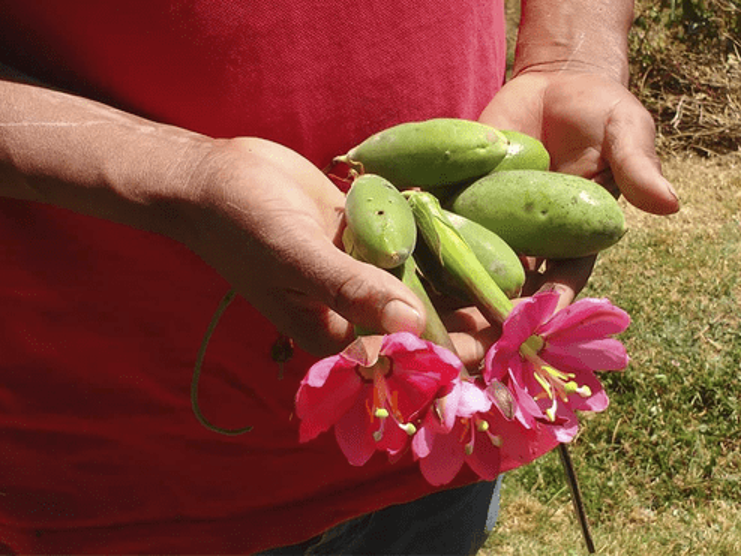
> For the log: distance between the bunch of green fruit @ <473, 200> and the pink flower @ <374, 393>?
A) 16mm B) 73mm C) 34mm D) 154mm
D)
> The pink flower @ <374, 393> nearer to the lens than the bunch of green fruit @ <473, 200>?
A) Yes B) No
A)
> Measure the green fruit @ <543, 212> to point <167, 249>, straight line.
A) 101mm B) 188mm C) 55mm
B)
> How far into the scene is the green fruit @ <543, 212>, counting from the camera?
A) 458mm B) 709mm C) 296mm D) 1097mm
B)
> From where this photo was taken, how far away is point <114, 303>?
A) 1118mm B) 720mm C) 464mm
B)
